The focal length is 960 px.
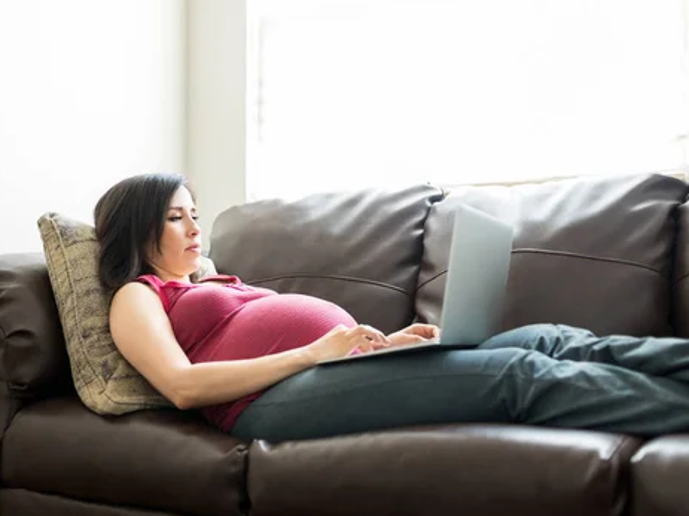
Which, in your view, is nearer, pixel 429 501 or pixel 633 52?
pixel 429 501

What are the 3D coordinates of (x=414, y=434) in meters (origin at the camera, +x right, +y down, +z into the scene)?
(0.10, 0.26, 1.44)

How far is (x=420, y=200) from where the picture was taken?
232 centimetres

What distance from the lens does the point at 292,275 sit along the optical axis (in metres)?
2.29

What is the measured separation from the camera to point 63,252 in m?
1.95

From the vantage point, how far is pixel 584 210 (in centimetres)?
205

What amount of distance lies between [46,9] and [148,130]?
0.52 metres

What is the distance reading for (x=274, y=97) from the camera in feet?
10.2

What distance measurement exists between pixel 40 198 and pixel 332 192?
0.79 metres

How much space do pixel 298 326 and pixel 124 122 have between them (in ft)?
4.34

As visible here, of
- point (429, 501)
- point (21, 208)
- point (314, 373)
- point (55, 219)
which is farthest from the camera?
point (21, 208)

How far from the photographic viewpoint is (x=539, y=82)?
8.74 feet

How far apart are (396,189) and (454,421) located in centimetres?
98

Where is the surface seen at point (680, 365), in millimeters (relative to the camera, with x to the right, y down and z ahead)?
(474, 151, 1370)

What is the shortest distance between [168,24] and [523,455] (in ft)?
7.25

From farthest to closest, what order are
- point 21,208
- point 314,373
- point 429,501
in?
1. point 21,208
2. point 314,373
3. point 429,501

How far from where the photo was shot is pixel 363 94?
9.68ft

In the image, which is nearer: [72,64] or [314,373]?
[314,373]

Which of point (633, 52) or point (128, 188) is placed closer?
point (128, 188)

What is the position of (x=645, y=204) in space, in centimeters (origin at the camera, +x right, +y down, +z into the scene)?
(62, -11, 202)

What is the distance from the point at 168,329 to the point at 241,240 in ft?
1.98

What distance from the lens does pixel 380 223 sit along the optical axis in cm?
229

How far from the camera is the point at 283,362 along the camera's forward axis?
5.50 feet
